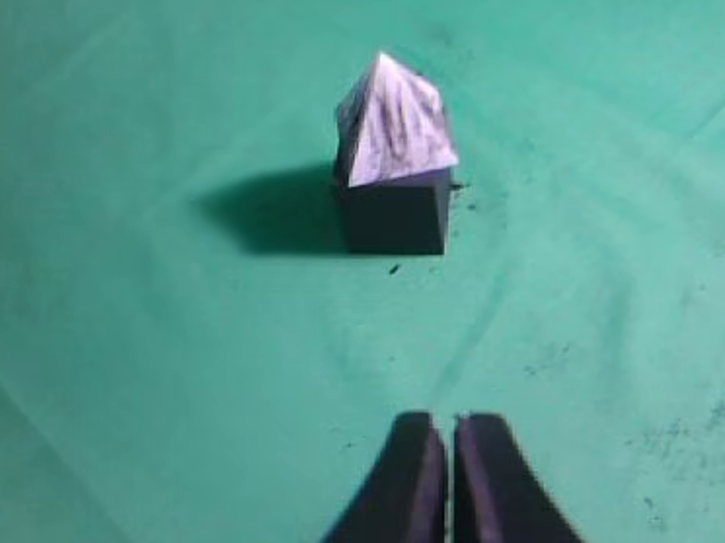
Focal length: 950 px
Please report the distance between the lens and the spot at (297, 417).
505 mm

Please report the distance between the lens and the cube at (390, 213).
520 mm

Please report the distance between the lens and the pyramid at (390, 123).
496 mm

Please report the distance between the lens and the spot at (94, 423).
523 mm

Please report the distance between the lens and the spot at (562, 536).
88 mm

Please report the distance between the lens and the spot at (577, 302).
523 mm

